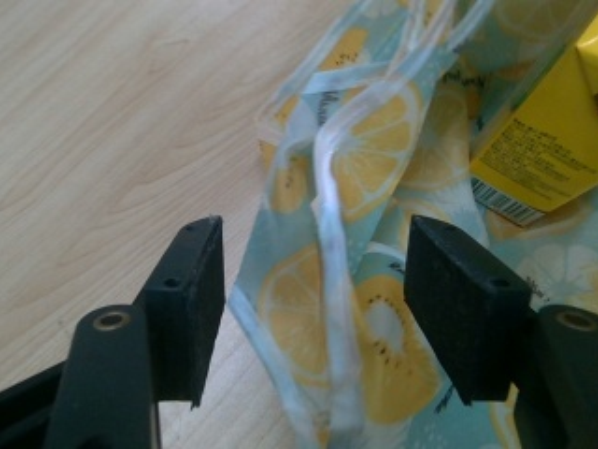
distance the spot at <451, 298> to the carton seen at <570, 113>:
93 millimeters
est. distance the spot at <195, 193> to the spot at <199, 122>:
45 millimeters
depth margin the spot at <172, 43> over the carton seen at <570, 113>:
118 millimeters
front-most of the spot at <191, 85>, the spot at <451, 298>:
the spot at <451, 298>
